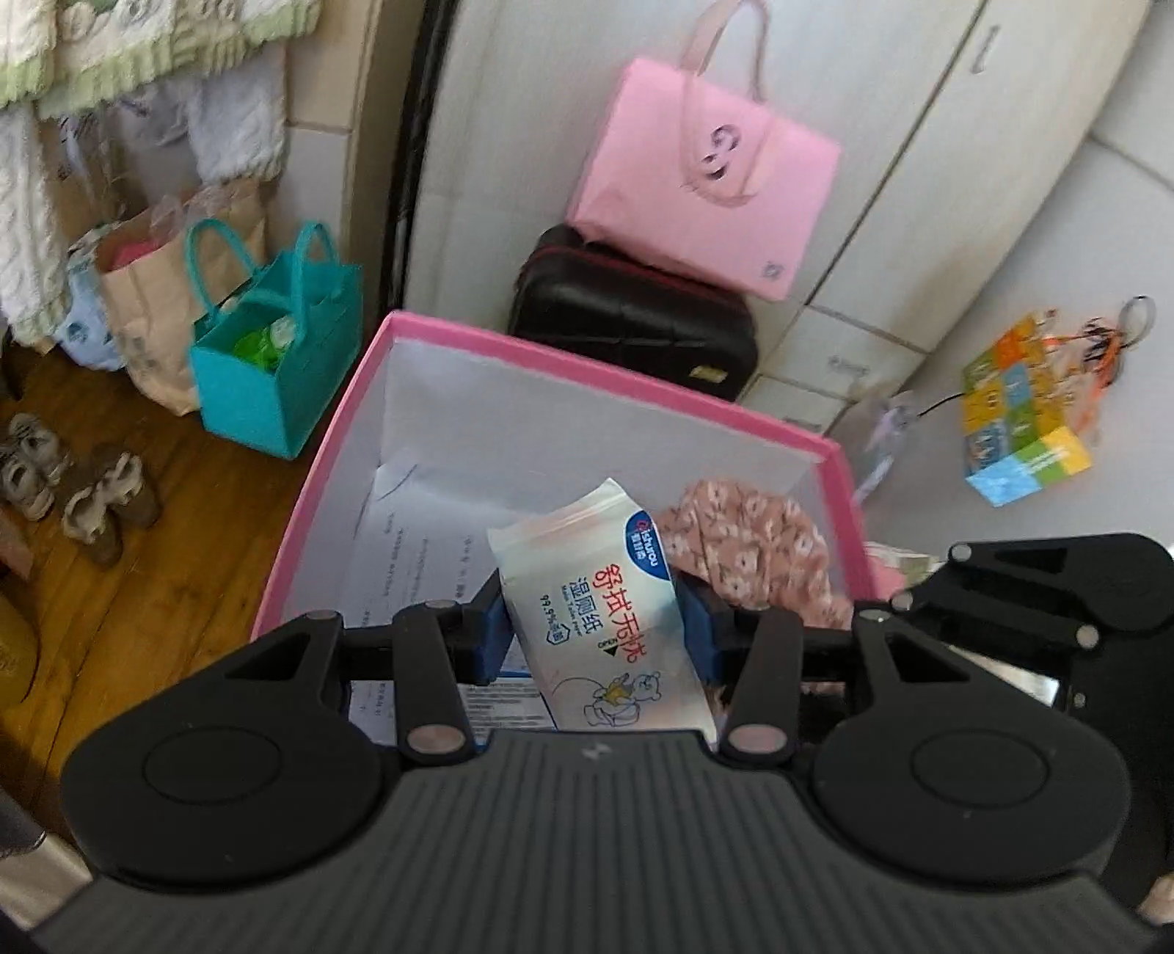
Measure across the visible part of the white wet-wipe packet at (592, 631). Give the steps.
Actual size: about 3.8 cm
Opposite edges: (524, 654), (677, 605)
Apparent size = sqrt((677 - 524)^2 + (654 - 605)^2) = 161 px
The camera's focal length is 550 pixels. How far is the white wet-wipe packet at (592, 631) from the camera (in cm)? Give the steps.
Distance from the camera = focal length * actual size / apparent size = 550 * 3.8 / 161 = 13.0 cm
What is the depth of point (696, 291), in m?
0.736
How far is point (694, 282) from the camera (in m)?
0.752
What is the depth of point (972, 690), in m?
0.062
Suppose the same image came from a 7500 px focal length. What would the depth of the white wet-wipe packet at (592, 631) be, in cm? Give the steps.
Distance from the camera = focal length * actual size / apparent size = 7500 * 3.8 / 161 = 177.0 cm
